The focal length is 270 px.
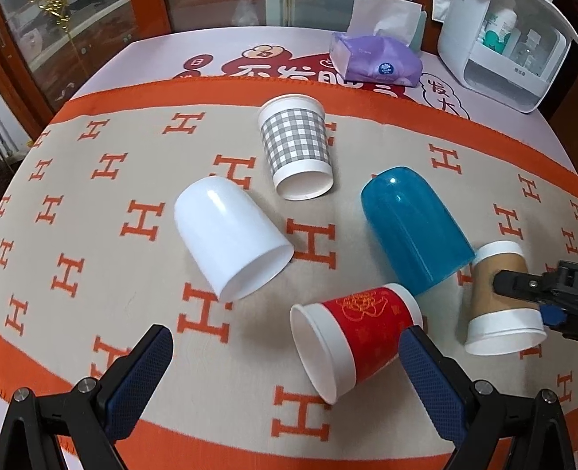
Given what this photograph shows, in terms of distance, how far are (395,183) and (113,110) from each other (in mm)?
435

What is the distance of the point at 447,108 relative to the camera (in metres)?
0.367

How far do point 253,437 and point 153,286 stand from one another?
157 mm

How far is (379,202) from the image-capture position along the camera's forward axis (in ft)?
0.713

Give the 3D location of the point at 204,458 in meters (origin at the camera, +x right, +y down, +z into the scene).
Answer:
(-0.067, 0.177, 0.156)

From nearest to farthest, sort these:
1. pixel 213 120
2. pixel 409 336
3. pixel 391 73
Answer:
pixel 409 336 → pixel 213 120 → pixel 391 73

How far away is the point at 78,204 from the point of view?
0.863ft

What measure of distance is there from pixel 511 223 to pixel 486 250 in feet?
0.479

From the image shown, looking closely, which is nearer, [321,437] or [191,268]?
[321,437]

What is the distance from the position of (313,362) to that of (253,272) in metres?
0.080

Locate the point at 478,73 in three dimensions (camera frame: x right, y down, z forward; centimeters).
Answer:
(39.0, -33.9, 38.5)

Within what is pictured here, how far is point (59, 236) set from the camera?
24.3cm

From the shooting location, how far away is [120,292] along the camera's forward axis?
21.7cm

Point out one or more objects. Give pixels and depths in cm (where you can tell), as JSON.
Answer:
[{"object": "blue cup", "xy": [415, 230], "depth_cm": 19.4}, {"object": "white storage box", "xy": [505, 39]}, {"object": "purple tissue pack", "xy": [375, 59], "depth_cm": 34.4}, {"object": "white cup", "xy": [231, 239], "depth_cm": 18.3}, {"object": "red cup", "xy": [355, 339], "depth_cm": 14.7}, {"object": "checked cup", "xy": [297, 148], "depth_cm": 22.3}]

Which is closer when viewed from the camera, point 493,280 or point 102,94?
point 493,280

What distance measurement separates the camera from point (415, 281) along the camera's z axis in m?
0.190

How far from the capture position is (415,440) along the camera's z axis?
16.3 centimetres

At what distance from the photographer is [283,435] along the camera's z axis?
169 millimetres
